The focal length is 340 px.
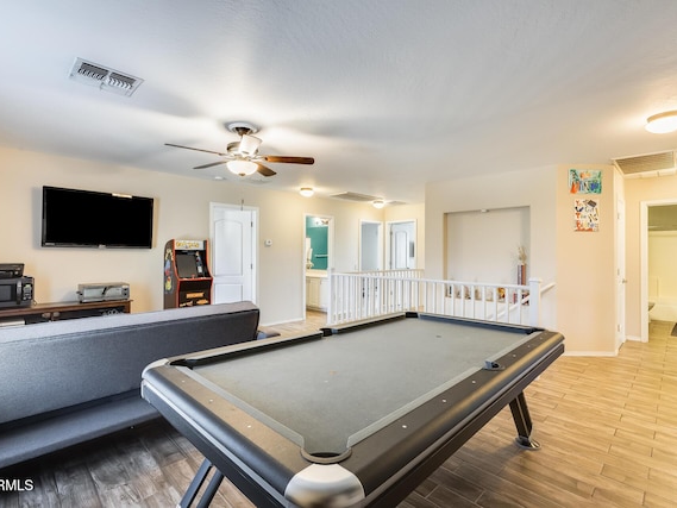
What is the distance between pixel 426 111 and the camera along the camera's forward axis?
2.60 meters

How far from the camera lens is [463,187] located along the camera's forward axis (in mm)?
5041

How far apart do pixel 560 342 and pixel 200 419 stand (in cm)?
210

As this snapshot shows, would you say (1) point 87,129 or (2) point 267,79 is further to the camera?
(1) point 87,129

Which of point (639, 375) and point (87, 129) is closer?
point (87, 129)

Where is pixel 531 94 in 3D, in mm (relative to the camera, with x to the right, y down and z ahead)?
(1298, -1076, 2326)

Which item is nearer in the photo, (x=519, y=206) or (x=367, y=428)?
(x=367, y=428)

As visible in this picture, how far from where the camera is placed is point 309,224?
8.27 m

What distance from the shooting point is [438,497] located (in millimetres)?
1803

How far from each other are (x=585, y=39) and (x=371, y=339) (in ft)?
6.44

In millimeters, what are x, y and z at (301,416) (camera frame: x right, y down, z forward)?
(-124, 542, 1124)

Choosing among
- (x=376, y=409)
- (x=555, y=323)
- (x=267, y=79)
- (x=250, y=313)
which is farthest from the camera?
(x=555, y=323)

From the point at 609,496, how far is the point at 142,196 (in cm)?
522

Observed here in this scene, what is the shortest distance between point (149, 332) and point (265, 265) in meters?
3.87

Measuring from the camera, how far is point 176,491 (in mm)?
1762

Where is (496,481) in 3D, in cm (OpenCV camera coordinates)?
(89, 128, 194)

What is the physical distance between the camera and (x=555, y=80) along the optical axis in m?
2.14

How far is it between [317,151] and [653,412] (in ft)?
12.3

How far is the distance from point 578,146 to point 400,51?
269cm

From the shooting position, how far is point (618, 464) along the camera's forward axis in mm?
2100

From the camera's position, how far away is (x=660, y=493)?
1.86 m

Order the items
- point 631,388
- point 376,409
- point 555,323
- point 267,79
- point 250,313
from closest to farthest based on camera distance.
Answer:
1. point 376,409
2. point 267,79
3. point 250,313
4. point 631,388
5. point 555,323

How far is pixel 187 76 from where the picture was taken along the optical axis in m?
2.10
